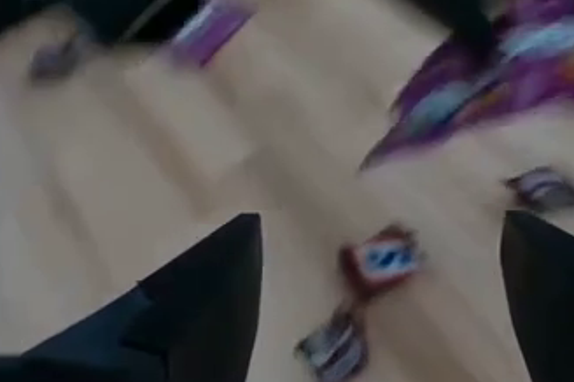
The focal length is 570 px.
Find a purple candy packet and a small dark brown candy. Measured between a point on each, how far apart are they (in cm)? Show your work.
Purple candy packet: pixel (557, 35), depth ≈ 17.4 cm
Small dark brown candy: pixel (548, 193), depth ≈ 34.0 cm
Offset across the image ≈ 9.2 cm
Depth offset = 34.0 − 17.4 = 16.6 cm
Distance = √(offset across the image² + depth offset²) = √(9.2² + 16.6²) = 19.0 cm
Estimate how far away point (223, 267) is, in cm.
8.0
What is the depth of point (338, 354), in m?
0.296
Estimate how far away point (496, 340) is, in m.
0.311
